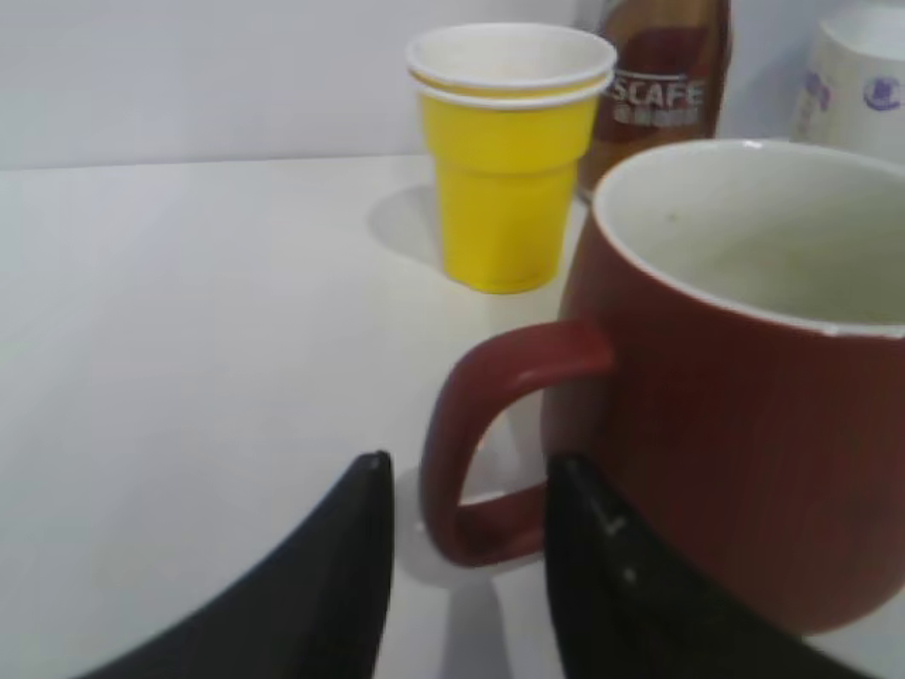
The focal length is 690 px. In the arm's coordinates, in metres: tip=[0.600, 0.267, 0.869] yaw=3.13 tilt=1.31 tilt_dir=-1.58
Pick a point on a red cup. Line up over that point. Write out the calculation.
Red cup: pixel (736, 426)
Going straight down, the gripper lands at: (461, 665)
Error right in the image ≈ 0.044 m
Error up in the image ≈ 0.008 m
Image right, in the arm's axes = (cos(yaw), sin(yaw)) = (cos(3.13), sin(3.13)) = (-1.000, 0.012)
Image up, in the arm's axes = (-sin(yaw), cos(yaw)) = (-0.012, -1.000)
Move = error right × image right + error up × image up = 0.044 × (-1.000, 0.012) + 0.008 × (-0.012, -1.000) = (-0.044, -0.007) m
New position = tip + move = (0.600, 0.267) + (-0.044, -0.007) = (0.556, 0.260) m
Distance to move = √((-0.044)² + (-0.007)²) = 0.045 m
Lined up before moving (within 0.02 m)? 0.045 ≥ 0.02, so no
